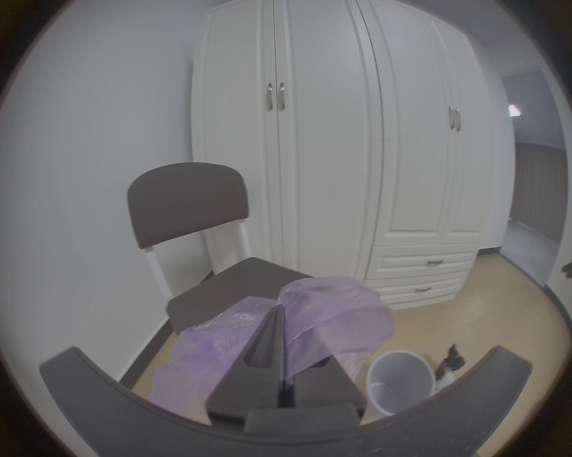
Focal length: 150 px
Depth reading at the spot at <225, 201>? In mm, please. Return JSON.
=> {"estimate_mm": 493}
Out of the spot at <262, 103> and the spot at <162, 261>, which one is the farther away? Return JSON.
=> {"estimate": "spot at <162, 261>"}
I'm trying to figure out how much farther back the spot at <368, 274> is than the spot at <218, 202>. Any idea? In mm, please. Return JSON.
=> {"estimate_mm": 210}
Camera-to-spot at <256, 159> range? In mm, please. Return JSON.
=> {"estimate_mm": 568}
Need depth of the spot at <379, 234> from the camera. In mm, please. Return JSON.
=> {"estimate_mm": 606}
